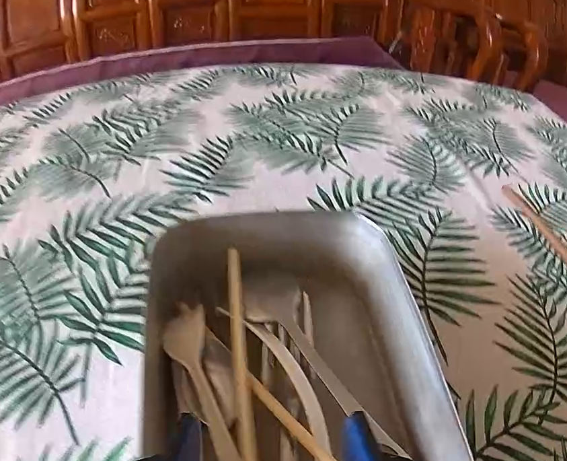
Of pixel <494, 391> and the grey bin at <430, 374>, the shallower in depth is the grey bin at <430, 374>.
Along the camera's viewing axis, pixel <309, 73> is 569mm out.
The real-world distance between the grey bin at <430, 374> and the pale chopstick at <243, 401> is approximately 85mm.
Measured point to point, pixel <69, 453> and pixel <524, 451> are 246mm apart.
Relative to the camera, pixel <192, 227> is deeper than the pale chopstick at <243, 401> by 43mm.
